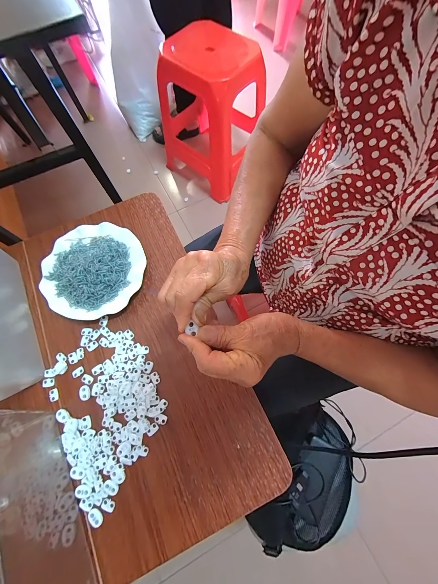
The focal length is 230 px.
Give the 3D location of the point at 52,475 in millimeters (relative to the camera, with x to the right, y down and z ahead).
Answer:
(-239, 264, 327)

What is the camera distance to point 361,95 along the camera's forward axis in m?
0.167

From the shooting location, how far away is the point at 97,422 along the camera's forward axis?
35.4 cm

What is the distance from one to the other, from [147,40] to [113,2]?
0.177 m

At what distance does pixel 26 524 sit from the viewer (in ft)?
0.993

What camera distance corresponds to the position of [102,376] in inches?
14.77

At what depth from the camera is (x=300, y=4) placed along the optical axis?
55.62 inches

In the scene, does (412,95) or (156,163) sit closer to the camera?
(412,95)

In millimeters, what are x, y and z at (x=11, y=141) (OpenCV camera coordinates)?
(-1182, -858, 1297)

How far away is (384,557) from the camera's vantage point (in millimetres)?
1223

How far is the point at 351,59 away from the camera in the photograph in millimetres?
161

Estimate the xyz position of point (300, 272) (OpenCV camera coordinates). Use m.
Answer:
(0.098, -0.023, 0.274)

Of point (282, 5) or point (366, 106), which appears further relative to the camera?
point (282, 5)

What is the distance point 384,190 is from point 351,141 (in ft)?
0.159

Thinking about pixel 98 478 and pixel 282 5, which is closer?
pixel 98 478

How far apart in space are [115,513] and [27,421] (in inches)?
7.27

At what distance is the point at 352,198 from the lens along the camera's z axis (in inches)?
7.88

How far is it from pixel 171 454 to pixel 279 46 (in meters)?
2.248

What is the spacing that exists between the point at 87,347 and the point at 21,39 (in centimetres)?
47.0

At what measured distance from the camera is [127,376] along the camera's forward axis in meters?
0.372

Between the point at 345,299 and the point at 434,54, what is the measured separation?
0.194 metres

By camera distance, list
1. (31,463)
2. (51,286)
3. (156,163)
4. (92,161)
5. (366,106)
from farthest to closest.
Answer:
(156,163) → (92,161) → (51,286) → (31,463) → (366,106)

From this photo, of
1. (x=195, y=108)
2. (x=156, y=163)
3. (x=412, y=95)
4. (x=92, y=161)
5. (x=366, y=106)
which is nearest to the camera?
(x=412, y=95)
